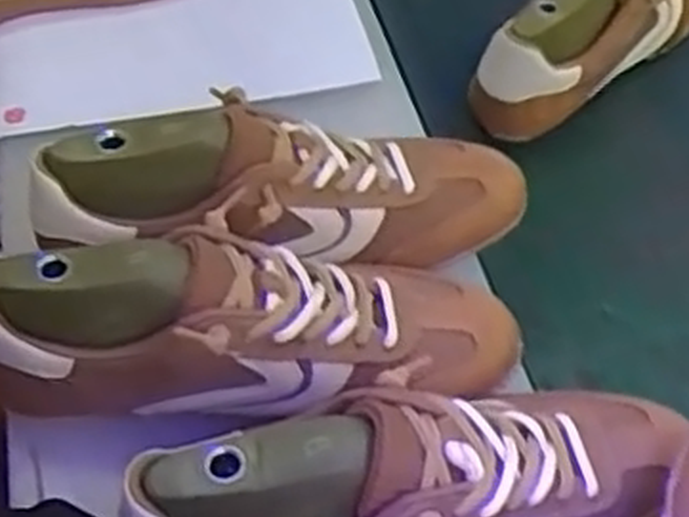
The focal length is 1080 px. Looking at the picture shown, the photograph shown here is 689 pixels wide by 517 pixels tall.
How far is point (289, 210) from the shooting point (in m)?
0.503

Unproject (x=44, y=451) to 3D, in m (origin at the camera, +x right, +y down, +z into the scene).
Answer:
(-0.137, 0.088, 0.497)

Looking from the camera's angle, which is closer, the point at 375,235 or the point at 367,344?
the point at 367,344

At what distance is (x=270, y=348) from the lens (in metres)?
0.453

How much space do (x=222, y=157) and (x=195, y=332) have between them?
95 mm

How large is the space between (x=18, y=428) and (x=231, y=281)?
126mm

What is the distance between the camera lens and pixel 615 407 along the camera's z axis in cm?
46.5

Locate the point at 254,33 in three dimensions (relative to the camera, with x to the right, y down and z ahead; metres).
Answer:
(-0.062, -0.155, 0.736)

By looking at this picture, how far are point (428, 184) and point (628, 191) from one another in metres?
0.189

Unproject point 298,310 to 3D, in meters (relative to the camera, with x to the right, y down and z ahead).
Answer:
(-0.019, 0.022, 0.458)

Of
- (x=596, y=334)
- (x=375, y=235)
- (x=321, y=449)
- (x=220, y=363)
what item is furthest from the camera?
(x=596, y=334)

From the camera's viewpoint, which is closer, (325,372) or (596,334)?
(325,372)

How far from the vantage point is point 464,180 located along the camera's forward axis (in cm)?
54.5

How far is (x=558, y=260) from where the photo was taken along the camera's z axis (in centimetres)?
64.6

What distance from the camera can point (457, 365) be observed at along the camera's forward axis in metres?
0.471

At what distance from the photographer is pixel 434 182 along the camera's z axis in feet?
1.782

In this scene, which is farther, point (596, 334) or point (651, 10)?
point (651, 10)

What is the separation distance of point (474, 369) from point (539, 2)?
28.3 centimetres

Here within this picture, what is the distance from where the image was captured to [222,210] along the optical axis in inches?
18.90

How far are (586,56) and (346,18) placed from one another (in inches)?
7.07

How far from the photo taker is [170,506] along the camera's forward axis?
395 mm

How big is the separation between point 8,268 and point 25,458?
0.101 m

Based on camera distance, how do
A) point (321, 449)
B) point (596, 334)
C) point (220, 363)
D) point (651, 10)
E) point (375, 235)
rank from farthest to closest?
point (651, 10) → point (596, 334) → point (375, 235) → point (220, 363) → point (321, 449)
